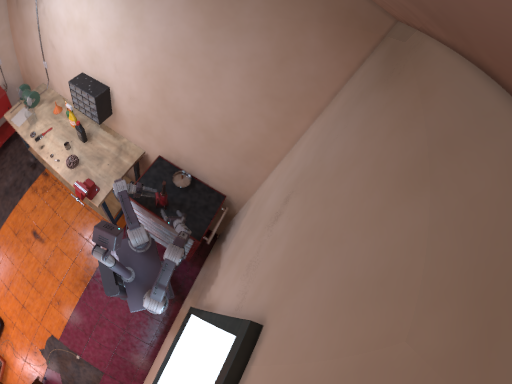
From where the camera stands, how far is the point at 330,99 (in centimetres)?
89.6

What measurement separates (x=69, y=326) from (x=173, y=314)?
4.042 ft

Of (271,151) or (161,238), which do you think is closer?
(271,151)

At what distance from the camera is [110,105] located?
4.757 feet

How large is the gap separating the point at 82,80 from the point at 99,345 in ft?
8.231

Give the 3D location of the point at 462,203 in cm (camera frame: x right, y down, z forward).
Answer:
(19.0, 1.1, 14.0)

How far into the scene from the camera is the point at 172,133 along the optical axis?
4.827ft

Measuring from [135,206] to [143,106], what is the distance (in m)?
0.742

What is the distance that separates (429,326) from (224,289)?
2.596 feet

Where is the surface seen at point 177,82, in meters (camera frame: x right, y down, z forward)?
(-0.452, -0.631, 1.113)

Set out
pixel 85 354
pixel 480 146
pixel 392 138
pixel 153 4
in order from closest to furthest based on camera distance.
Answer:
pixel 480 146
pixel 392 138
pixel 153 4
pixel 85 354

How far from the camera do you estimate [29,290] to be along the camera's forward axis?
52.82 inches

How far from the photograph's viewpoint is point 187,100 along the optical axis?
1195mm

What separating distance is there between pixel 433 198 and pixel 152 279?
130.7cm

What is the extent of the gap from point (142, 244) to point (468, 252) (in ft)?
4.293

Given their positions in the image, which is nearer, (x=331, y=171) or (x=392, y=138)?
(x=392, y=138)

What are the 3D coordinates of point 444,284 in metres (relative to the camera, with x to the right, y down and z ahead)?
(0.153, 0.075, 0.122)

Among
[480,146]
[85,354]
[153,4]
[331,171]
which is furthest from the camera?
[85,354]

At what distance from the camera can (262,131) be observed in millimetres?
1186

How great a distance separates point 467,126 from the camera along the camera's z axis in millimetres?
159

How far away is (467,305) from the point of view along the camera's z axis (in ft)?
0.301

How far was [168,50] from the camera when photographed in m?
0.959

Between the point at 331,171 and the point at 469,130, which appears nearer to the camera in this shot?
the point at 469,130
